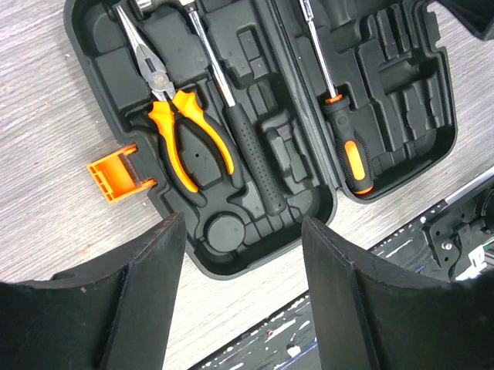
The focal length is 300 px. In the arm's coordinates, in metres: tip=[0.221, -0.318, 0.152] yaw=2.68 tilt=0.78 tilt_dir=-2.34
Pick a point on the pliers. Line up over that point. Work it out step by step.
Pliers: at (151, 67)
Going straight down, the gripper lands at: (204, 187)
Error right in the image ~ -0.041 m
Error up in the image ~ 0.094 m
Image right, in the arm's axes = (cos(yaw), sin(yaw)) = (cos(2.68), sin(2.68)) = (-0.895, 0.445)
Image up, in the arm's axes = (-sin(yaw), cos(yaw)) = (-0.445, -0.895)
Move = error right * image right + error up * image up = -0.041 * (-0.895, 0.445) + 0.094 * (-0.445, -0.895) = (-0.005, -0.102) m
Target = tip + move = (0.221, -0.318) + (-0.005, -0.102) = (0.216, -0.420) m
Length of the move = sqrt((-0.005)**2 + (-0.102)**2) = 0.102 m
Already lined up (within 0.02 m)? 0.102 >= 0.02, so no
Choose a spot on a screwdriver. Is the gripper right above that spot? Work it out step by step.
Screwdriver: at (353, 157)
Going straight down, the gripper lands at: (204, 187)
Error right in the image ~ 0.140 m
Error up in the image ~ 0.027 m
Image right, in the arm's axes = (cos(yaw), sin(yaw)) = (cos(2.68), sin(2.68)) = (-0.895, 0.445)
Image up, in the arm's axes = (-sin(yaw), cos(yaw)) = (-0.445, -0.895)
Move = error right * image right + error up * image up = 0.140 * (-0.895, 0.445) + 0.027 * (-0.445, -0.895) = (-0.137, 0.038) m
Target = tip + move = (0.221, -0.318) + (-0.137, 0.038) = (0.084, -0.280) m
Length of the move = sqrt((-0.137)**2 + 0.038**2) = 0.142 m
Lined up (within 0.02 m)? 0.142 >= 0.02, so no
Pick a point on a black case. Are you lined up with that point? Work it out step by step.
Black case: at (387, 62)
Going straight down, the gripper lands at: (204, 187)
Error right in the image ~ 0.170 m
Error up in the image ~ 0.116 m
Image right, in the arm's axes = (cos(yaw), sin(yaw)) = (cos(2.68), sin(2.68)) = (-0.895, 0.445)
Image up, in the arm's axes = (-sin(yaw), cos(yaw)) = (-0.445, -0.895)
Move = error right * image right + error up * image up = 0.170 * (-0.895, 0.445) + 0.116 * (-0.445, -0.895) = (-0.204, -0.028) m
Target = tip + move = (0.221, -0.318) + (-0.204, -0.028) = (0.017, -0.346) m
Length of the move = sqrt((-0.204)**2 + (-0.028)**2) = 0.206 m
Lined up (within 0.02 m)? 0.206 >= 0.02, so no
